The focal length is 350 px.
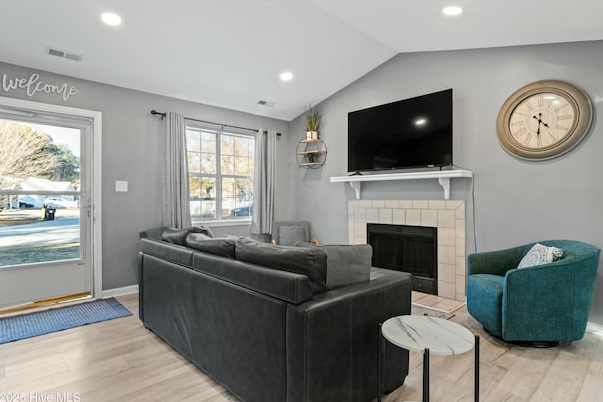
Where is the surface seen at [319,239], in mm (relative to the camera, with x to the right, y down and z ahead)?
(291, 616, 5537)

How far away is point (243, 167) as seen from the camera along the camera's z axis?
5.47 m

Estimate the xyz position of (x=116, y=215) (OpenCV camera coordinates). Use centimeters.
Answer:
(-218, 17, 415)

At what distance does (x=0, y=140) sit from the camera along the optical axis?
353 centimetres

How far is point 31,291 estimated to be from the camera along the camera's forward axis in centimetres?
372

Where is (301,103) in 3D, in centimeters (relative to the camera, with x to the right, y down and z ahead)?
(0, -151, 540)

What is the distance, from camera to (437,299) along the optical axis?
12.9ft

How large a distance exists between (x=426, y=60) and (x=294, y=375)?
3909mm

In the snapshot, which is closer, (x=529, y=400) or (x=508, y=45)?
(x=529, y=400)

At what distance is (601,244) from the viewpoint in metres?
2.95

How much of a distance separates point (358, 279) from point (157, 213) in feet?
10.9

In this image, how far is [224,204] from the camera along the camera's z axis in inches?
207

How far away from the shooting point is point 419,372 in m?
2.29

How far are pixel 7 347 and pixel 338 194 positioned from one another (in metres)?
3.97

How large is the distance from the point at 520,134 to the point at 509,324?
1.87 m

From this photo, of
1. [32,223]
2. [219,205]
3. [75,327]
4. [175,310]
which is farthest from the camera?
[219,205]

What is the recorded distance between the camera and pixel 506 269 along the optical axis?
128 inches

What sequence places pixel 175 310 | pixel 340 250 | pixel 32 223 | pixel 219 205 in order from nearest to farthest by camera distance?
pixel 340 250, pixel 175 310, pixel 32 223, pixel 219 205

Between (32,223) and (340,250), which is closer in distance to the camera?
(340,250)

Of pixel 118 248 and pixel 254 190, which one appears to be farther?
pixel 254 190

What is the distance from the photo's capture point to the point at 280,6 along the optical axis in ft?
10.5

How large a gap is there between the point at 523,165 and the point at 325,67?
253 cm

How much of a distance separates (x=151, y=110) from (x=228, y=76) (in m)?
1.07
